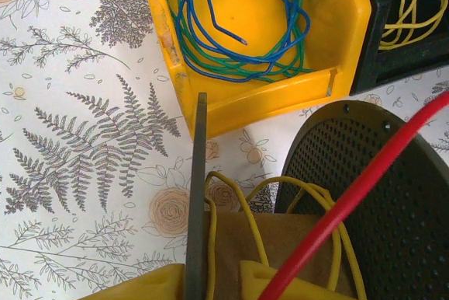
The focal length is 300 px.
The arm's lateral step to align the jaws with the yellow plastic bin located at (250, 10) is 35 millimeters right.
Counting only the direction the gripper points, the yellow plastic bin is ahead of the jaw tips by 206 millimeters.
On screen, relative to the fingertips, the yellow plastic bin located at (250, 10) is higher.
